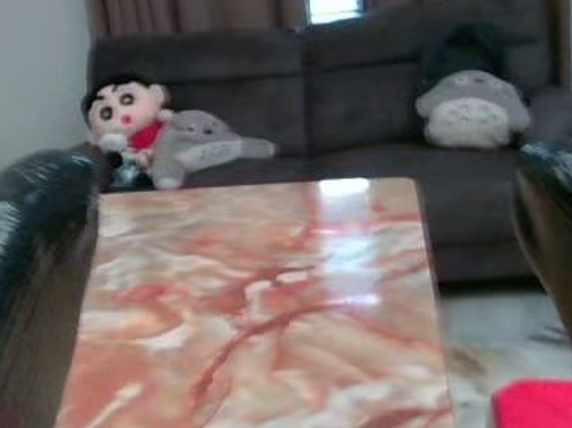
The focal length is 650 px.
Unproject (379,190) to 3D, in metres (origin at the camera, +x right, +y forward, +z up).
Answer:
(0.112, 0.792, 0.028)

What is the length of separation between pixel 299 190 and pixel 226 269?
0.261 metres

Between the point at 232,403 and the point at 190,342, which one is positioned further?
the point at 190,342

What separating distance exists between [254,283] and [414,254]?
14.6 centimetres

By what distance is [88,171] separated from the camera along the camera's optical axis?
3.40 inches

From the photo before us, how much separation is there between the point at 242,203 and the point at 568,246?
2.402ft

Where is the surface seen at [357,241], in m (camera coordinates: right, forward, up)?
(0.067, 0.631, -0.027)

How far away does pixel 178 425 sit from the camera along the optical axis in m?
0.376

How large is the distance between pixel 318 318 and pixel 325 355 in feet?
0.181

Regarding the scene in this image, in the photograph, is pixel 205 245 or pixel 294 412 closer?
pixel 294 412

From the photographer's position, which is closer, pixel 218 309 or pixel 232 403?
pixel 232 403

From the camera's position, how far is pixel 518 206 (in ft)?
0.331

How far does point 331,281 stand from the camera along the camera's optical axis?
1.799ft

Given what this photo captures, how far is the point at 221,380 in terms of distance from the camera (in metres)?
0.416

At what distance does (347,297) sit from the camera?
516 millimetres

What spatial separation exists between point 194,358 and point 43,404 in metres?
0.385

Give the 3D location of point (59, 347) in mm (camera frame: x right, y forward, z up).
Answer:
(-27, 76, -16)

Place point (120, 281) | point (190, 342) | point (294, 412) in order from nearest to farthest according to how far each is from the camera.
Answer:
point (294, 412), point (190, 342), point (120, 281)

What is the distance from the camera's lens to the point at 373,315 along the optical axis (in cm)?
48.4

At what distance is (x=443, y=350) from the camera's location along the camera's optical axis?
43.0 centimetres

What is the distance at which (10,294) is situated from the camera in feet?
0.198

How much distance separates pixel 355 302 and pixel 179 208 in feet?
1.223

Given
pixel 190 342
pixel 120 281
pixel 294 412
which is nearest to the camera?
pixel 294 412
